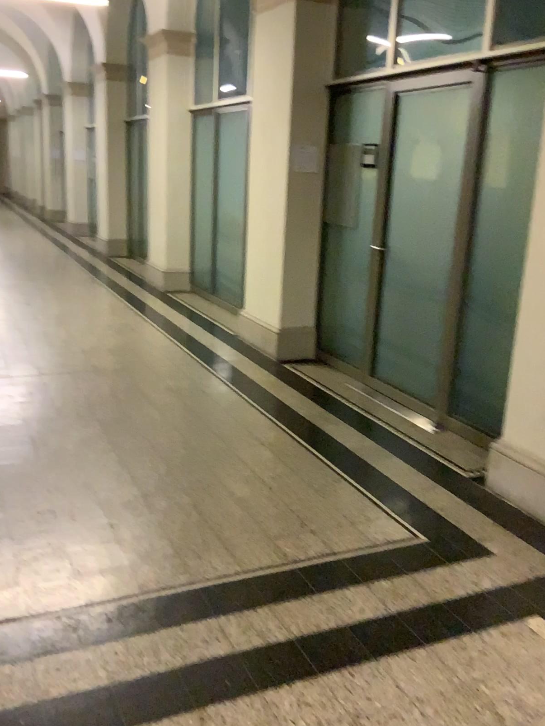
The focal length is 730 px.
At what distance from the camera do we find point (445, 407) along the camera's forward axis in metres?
4.54

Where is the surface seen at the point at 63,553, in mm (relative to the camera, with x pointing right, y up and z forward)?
(-837, -762, 2939)

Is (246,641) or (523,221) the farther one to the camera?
(523,221)

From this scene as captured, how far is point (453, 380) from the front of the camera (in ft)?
14.7

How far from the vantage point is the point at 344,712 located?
212cm

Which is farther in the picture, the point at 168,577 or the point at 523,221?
the point at 523,221

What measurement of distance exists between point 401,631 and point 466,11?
133 inches

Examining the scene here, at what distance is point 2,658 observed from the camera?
231 centimetres

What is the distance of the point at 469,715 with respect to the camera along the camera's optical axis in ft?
6.96

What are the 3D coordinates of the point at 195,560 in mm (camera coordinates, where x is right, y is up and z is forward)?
(-308, -788, 2926)

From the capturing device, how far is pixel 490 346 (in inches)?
166

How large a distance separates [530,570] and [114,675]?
165 cm

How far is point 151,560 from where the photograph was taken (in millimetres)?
2918

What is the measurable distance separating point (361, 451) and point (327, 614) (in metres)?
1.65

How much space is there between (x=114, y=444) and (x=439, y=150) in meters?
2.62

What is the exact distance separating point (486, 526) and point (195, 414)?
2084mm

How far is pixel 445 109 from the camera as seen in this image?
170 inches

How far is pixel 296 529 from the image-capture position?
3.19 metres

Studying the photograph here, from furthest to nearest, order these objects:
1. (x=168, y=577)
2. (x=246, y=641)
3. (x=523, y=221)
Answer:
(x=523, y=221) > (x=168, y=577) > (x=246, y=641)

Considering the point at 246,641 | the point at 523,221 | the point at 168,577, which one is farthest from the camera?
the point at 523,221

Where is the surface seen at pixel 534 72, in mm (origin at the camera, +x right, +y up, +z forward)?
(1346, 1495, 3670)

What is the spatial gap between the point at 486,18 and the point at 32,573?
3465 mm
